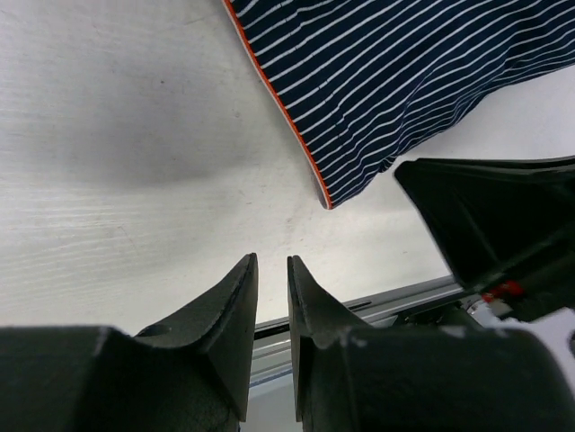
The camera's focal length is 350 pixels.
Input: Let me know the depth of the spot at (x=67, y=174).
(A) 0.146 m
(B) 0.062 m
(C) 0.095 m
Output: A
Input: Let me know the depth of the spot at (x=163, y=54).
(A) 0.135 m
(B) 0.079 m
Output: A
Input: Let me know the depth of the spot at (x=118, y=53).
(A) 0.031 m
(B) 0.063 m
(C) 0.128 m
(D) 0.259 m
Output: C
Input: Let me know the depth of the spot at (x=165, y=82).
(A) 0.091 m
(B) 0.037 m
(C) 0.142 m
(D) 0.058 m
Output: C
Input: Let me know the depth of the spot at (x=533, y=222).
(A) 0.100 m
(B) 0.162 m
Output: B
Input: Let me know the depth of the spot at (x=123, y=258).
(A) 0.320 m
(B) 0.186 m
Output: B
